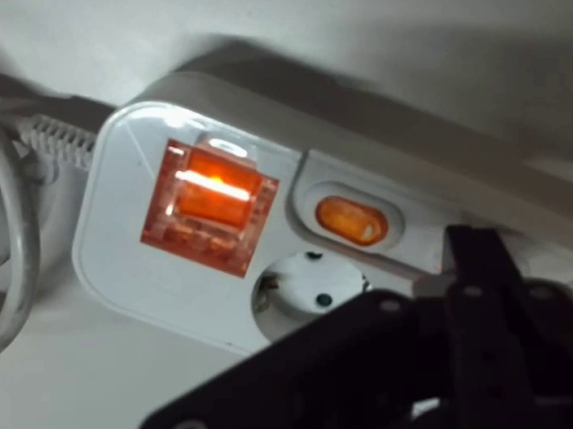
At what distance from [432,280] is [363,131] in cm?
6.4

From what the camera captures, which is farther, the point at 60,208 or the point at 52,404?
the point at 52,404

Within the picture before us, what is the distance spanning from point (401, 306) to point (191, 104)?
87 mm

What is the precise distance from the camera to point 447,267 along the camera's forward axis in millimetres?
153

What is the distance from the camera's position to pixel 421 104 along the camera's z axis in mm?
193

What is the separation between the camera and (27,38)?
205 mm

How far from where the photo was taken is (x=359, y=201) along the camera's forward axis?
173 mm

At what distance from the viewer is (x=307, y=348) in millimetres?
107

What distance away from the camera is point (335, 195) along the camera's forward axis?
0.568 ft

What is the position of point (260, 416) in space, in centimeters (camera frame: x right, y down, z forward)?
(-0.4, 3.0, 9.2)

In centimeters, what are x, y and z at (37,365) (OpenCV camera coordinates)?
(-10.3, 6.3, 26.8)

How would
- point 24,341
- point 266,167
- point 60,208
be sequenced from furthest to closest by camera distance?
point 24,341, point 60,208, point 266,167

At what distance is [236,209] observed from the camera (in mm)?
179

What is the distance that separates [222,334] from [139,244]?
0.129ft

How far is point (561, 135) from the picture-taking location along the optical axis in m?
0.19

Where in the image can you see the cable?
(25, 229)

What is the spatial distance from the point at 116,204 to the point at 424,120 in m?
0.10

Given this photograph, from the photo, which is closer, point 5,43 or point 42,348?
point 5,43
